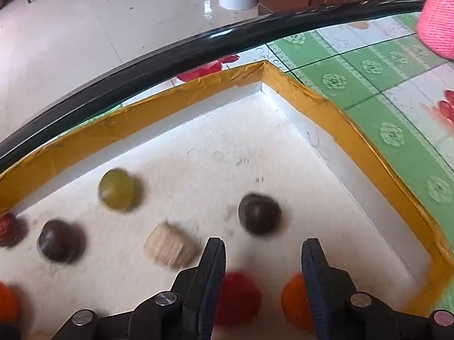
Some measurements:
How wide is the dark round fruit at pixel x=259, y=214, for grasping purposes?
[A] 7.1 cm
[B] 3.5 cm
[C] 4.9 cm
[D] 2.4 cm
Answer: [D]
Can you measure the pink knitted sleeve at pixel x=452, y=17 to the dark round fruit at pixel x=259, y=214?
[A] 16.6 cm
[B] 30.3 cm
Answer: [B]
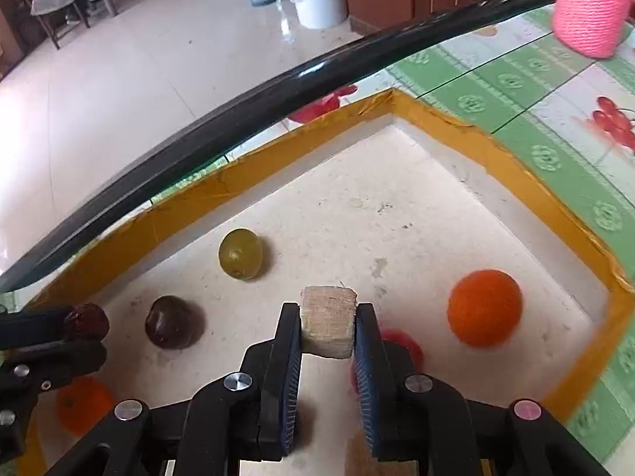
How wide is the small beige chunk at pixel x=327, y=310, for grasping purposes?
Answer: 1.6 cm.
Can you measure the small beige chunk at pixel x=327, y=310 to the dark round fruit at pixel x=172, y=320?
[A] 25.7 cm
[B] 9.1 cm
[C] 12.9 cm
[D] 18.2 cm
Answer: [B]
